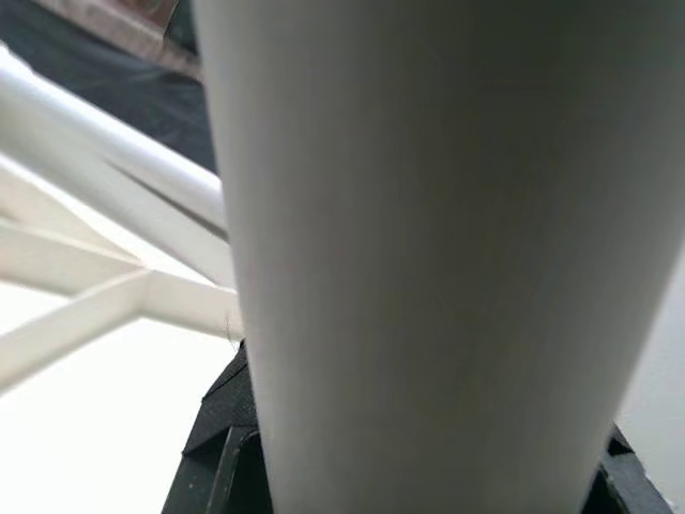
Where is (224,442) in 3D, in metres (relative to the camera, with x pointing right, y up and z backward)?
(-0.018, -0.028, -0.063)

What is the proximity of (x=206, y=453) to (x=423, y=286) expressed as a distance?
1.63 inches

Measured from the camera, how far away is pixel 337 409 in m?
0.054

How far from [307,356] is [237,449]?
0.021 metres

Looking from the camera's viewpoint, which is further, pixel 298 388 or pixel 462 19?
pixel 298 388

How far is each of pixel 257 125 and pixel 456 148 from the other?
0.021 meters

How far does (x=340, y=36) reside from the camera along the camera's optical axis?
0.124 ft

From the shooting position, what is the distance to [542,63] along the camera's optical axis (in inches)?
1.46

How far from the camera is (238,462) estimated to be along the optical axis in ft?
0.200

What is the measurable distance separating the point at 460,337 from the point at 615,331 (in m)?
0.019

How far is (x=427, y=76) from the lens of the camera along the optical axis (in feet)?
0.124

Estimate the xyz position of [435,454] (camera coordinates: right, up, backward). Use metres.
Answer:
(0.012, -0.026, -0.054)

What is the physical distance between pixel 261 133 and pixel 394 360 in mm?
29

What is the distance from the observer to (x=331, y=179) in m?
0.043

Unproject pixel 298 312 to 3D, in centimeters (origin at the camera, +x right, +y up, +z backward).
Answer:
(-0.5, -0.7, -5.1)

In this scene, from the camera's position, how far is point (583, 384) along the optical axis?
2.06 inches

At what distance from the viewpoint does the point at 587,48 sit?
3.7cm

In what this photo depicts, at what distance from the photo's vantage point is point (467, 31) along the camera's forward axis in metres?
0.036
